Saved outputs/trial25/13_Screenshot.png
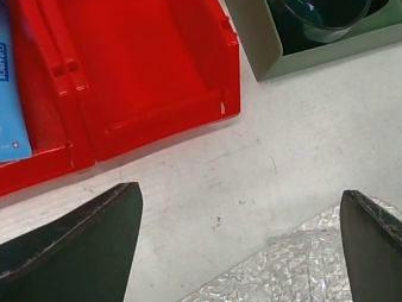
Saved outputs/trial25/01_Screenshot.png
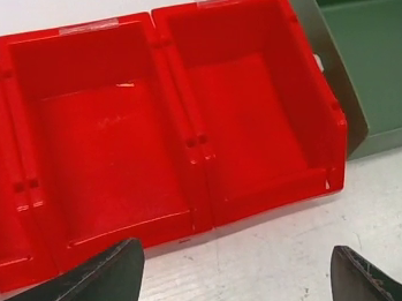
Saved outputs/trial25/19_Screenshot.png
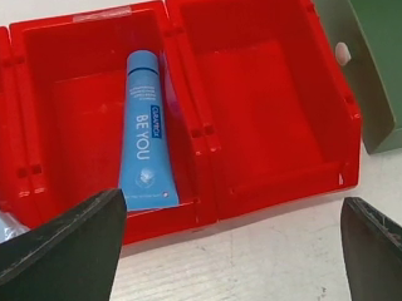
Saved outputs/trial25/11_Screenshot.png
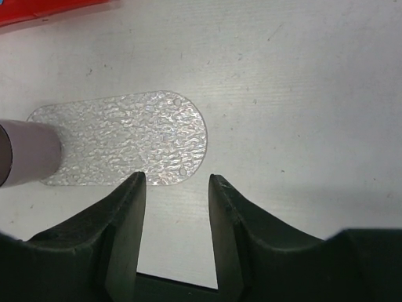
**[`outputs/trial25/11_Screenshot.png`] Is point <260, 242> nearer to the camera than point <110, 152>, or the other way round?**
Pretty sure it's point <260, 242>.

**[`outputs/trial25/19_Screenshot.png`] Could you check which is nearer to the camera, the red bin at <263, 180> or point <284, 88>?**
The red bin at <263, 180> is nearer the lens.

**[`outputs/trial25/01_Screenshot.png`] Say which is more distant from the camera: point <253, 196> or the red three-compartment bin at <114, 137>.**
The red three-compartment bin at <114, 137> sits farther back.

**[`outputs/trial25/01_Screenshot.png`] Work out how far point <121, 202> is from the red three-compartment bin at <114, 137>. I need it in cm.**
They're about 6.1 cm apart.

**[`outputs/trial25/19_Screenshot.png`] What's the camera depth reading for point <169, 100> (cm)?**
I'd estimate 39.7 cm.

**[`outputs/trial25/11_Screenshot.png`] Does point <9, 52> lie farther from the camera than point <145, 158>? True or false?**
True

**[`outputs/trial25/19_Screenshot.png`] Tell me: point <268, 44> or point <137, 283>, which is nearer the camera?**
Point <137, 283> sits closer.

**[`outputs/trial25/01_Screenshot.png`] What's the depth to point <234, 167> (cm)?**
It's about 41.3 cm away.

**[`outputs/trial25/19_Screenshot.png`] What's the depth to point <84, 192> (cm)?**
Point <84, 192> sits about 41.4 cm away.

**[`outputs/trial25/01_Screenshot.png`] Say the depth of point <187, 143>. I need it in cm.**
Roughly 33.8 cm.

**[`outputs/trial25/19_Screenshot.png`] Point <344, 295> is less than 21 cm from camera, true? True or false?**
False

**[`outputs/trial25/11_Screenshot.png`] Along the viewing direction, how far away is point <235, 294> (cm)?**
The depth is 7.9 cm.

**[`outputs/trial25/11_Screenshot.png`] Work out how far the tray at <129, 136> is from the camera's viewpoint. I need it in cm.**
Close to 39.5 cm.

